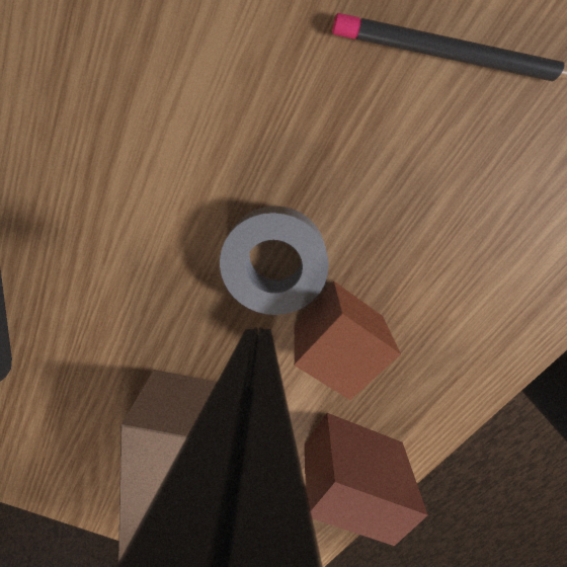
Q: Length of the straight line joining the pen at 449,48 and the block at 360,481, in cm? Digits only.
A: 24.2
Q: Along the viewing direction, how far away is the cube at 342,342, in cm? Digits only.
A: 17.7
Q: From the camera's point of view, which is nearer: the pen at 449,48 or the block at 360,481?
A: pen
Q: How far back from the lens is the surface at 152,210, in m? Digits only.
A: 0.192
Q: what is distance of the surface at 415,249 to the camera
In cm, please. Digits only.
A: 19.7
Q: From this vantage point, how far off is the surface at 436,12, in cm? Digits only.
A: 15.0
